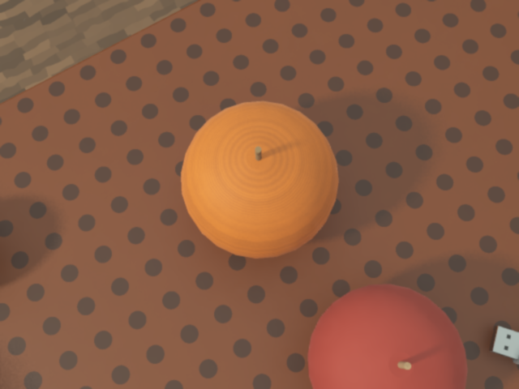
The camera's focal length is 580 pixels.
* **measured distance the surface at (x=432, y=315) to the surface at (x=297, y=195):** 70 millimetres
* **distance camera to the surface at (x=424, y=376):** 212 millimetres
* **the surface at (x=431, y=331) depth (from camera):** 219 millimetres
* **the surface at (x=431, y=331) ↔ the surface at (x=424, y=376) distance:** 17 millimetres
